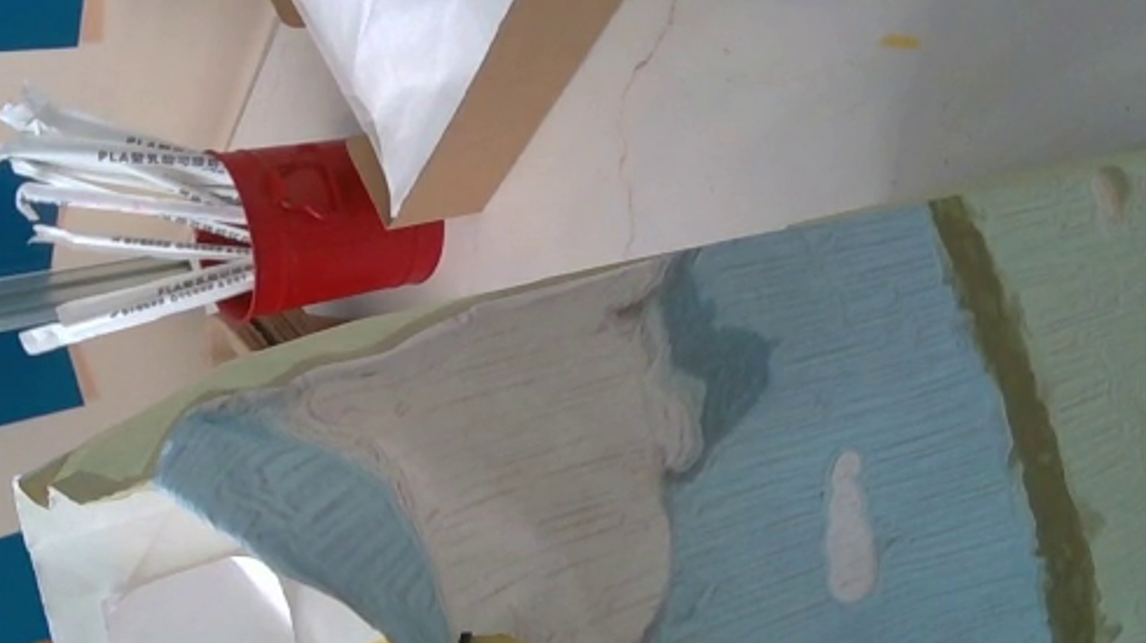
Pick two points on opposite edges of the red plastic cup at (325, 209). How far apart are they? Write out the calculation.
True size ≈ 8.5 cm
Opposite edges: (319, 143), (335, 299)
Size in the image = sqrt((335 - 319)^2 + (299 - 143)^2) = 157 px
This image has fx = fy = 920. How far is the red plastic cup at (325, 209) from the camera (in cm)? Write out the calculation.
Depth = focal length * true size / size in the image = 920 * 8.5 / 157 = 49.8 cm
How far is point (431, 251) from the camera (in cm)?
52.8
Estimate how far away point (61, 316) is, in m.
0.538
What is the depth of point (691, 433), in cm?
13.1
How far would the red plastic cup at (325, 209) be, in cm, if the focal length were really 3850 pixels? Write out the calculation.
Depth = focal length * true size / size in the image = 3850 * 8.5 / 157 = 208.4 cm
